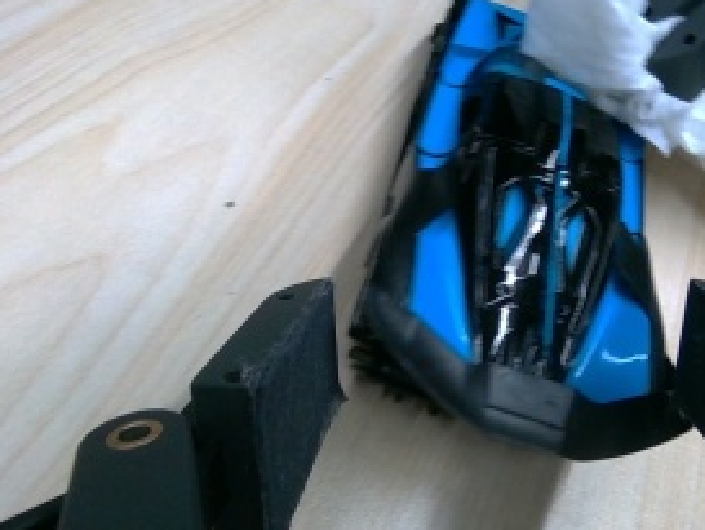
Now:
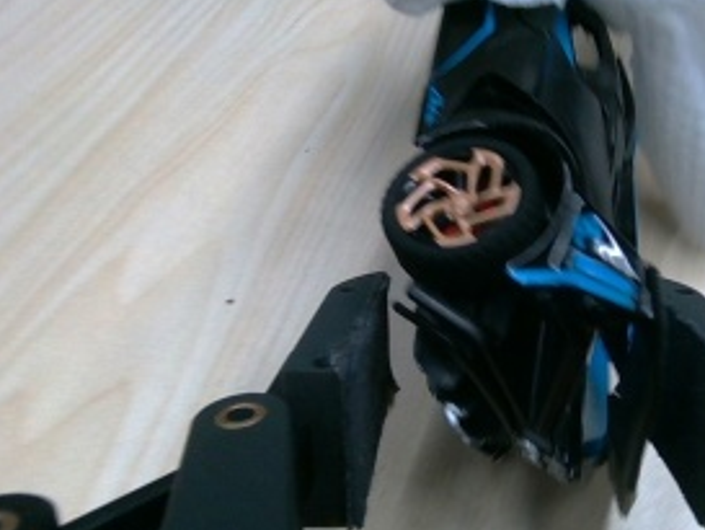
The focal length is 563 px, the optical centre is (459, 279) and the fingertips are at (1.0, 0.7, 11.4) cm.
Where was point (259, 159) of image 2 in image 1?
[277, 71]
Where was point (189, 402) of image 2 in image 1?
[172, 295]
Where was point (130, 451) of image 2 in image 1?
[100, 329]
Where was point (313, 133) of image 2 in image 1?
[336, 63]
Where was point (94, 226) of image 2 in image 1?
[83, 82]
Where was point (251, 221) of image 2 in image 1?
[262, 130]
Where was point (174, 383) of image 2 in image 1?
[157, 272]
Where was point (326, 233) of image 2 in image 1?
[338, 166]
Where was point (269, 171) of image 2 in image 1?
[287, 87]
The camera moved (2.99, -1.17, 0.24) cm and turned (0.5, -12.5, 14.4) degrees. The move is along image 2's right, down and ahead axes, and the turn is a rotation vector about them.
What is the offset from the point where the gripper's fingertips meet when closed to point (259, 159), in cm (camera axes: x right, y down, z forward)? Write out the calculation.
In image 1: (277, 71)
Lens distortion: small
Without the rotation = (277, 71) rotated by (-0.5, 12.5, -14.4) degrees = (363, 121)
Parallax in x = 363 − 259 = 104 px
Pixels from centre = 363 − 459 = -96 px
Depth = (focal length × move right − pixels from centre × move ahead) / parallax = (563 × 2.99 − (-96) × 0.24) / 104 = (1683.37 − (-23.04)) / 104 = 1706.41 / 104 = 16.4 cm
Right of the camera = (x − centre x) × depth / focal length = (259 − 459) × 16.4 / 563 = -5.8 cm
Down from the camera = (y − centre y) × depth / focal length = (159 − 279) × 16.4 / 563 = -3.5 cm
Offset = (right, down, depth) − fingertips = (-5.8, -3.5, 16.4) − (1.0, 0.7, 11.4) = (-6.8, -4.2, 5.0) cm
Between the fingers? no
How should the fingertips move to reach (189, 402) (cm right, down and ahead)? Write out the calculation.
In image 1: (172, 295)
Lens distortion: small
Without the rotation = (172, 295) rotated by (-0.5, 12.5, -14.4) degrees = (324, 349)
Parallax in x = 324 − 189 = 135 px
Pixels from centre = 324 − 459 = -135 px
Depth = (focal length × move right − pixels from centre × move ahead) / parallax = (563 × 2.99 − (-135) × 0.24) / 135 = (1683.37 − (-32.4)) / 135 = 1715.77 / 135 = 12.7 cm
Right of the camera = (x − centre x) × depth / focal length = (189 − 459) × 12.7 / 563 = -6.1 cm
Down from the camera = (y − centre y) × depth / focal length = (402 − 279) × 12.7 / 563 = 2.8 cm
Offset = (right, down, depth) − fingertips = (-6.1, 2.8, 12.7) − (1.0, 0.7, 11.4) = (-7.1, 2.1, 1.3) cm
Between the fingers? no
